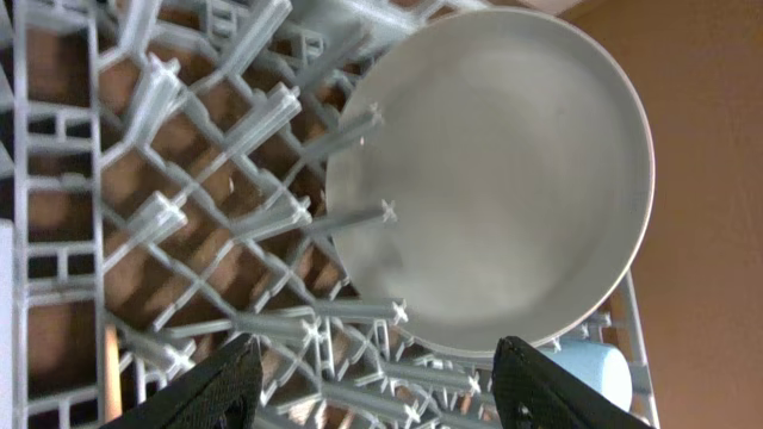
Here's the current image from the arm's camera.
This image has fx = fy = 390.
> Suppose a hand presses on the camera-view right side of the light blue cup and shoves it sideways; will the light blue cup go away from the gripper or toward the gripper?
toward the gripper
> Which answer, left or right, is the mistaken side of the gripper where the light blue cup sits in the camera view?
left
